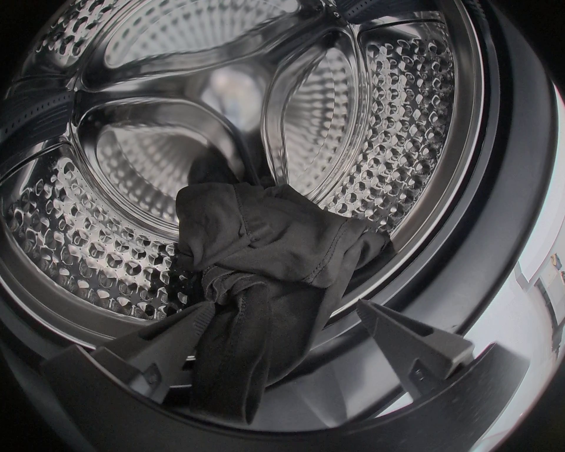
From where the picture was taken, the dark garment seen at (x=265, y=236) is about 5.0 inches away.
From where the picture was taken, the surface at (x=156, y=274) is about 6.6 inches away.
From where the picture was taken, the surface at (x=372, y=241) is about 4.9 inches away.
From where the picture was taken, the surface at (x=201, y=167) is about 7.8 inches away.
